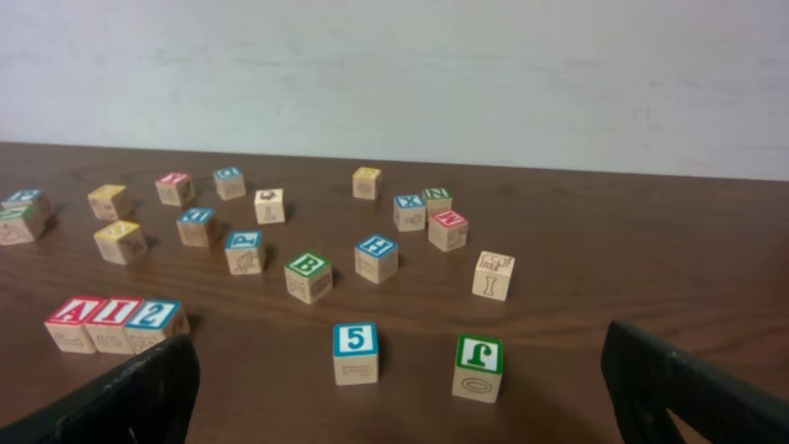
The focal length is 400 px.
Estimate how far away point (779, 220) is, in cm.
47.9
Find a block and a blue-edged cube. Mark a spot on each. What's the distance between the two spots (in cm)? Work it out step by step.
Block: at (354, 337), depth ≈ 27.8 cm
Blue-edged cube: at (244, 252), depth ≈ 36.7 cm
Difference across the image ≈ 12.1 cm
Depth difference = 36.7 - 27.8 = 8.9 cm
Total distance = √(difference across the image² + depth difference²) = √(12.1² + 8.9²) = 15.0 cm
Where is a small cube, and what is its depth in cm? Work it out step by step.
Pixel: (308, 270)
Edges: (308, 252), (308, 304)
Size in the image = 304 - 252 = 52 px
Real size ≈ 4.5 cm
Distance = focal length · real size / size in the image = 400 · 4.5 / 52 = 34.6 cm
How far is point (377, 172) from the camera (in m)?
0.514
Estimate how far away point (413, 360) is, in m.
0.297
